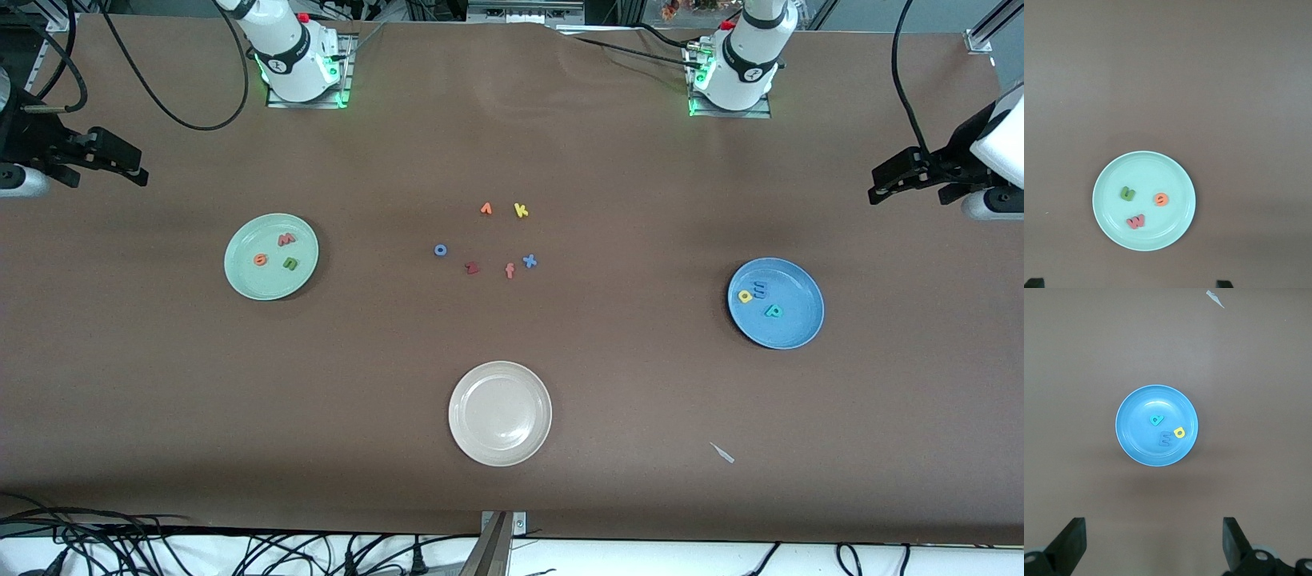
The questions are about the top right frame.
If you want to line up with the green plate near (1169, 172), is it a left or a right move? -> right
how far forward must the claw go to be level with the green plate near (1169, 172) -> 404mm
